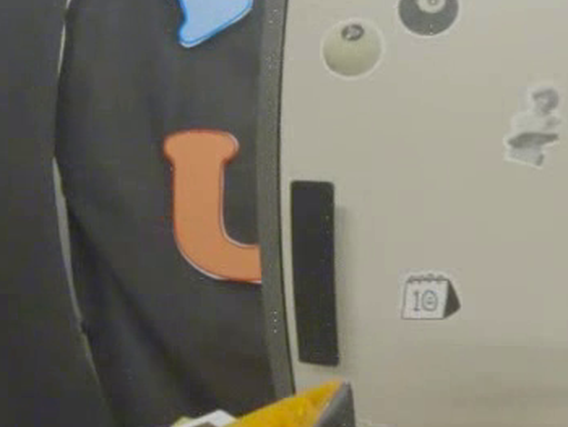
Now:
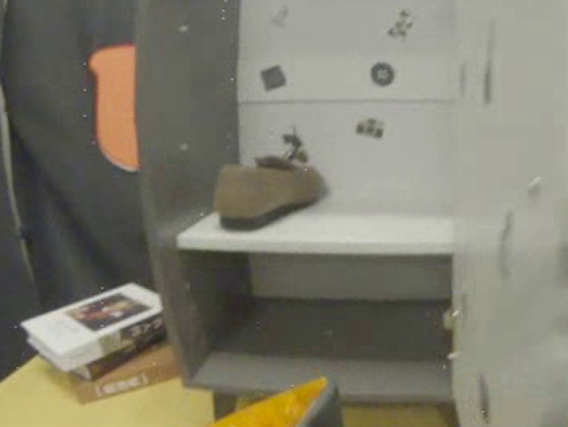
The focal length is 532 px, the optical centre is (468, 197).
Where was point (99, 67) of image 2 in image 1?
[176, 151]
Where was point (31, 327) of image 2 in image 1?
out of view
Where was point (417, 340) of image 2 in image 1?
out of view
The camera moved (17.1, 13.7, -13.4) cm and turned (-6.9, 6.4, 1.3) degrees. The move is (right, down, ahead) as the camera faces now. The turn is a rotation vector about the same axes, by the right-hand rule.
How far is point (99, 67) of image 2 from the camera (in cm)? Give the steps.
In image 1: (176, 151)
Lens distortion: too large to triangulate
Estimated depth ≈ 91.8 cm
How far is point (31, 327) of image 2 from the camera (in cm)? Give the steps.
In image 1: out of view, so can't triangulate
Estimated depth ≈ 63.9 cm
